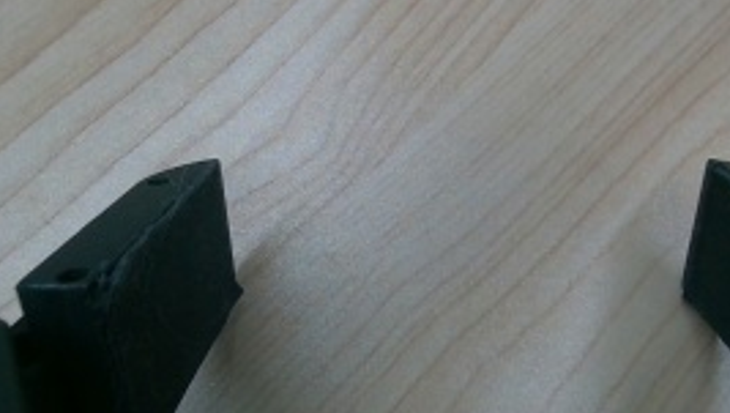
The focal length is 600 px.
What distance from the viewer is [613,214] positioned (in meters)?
0.109

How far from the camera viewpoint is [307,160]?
0.389 feet

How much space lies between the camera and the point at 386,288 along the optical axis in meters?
0.107

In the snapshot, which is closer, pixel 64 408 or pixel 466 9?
pixel 64 408

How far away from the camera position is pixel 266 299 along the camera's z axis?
10.8 centimetres

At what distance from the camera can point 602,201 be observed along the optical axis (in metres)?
0.110

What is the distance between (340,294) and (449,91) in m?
0.048

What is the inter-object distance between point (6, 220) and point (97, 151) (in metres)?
0.020

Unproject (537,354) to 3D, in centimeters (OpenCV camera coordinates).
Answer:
(3.0, 2.5, 10.0)

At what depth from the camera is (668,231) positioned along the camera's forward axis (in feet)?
0.349

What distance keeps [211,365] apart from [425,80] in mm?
69

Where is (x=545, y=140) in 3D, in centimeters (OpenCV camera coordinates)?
(3.6, -1.3, 11.6)

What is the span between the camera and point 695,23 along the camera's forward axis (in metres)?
0.125

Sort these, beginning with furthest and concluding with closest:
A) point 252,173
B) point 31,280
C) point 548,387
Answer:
point 252,173 → point 548,387 → point 31,280

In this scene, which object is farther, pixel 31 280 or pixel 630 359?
pixel 630 359

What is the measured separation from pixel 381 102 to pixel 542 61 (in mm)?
36

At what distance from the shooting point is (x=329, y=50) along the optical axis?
129 millimetres

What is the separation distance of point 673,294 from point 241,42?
0.332 ft

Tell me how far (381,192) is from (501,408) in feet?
0.148

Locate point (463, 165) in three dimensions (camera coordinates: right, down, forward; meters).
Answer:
(0.019, -0.008, 0.115)

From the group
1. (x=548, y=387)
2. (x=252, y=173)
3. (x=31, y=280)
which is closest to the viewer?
(x=31, y=280)

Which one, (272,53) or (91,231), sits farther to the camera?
(272,53)

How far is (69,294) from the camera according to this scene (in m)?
0.065
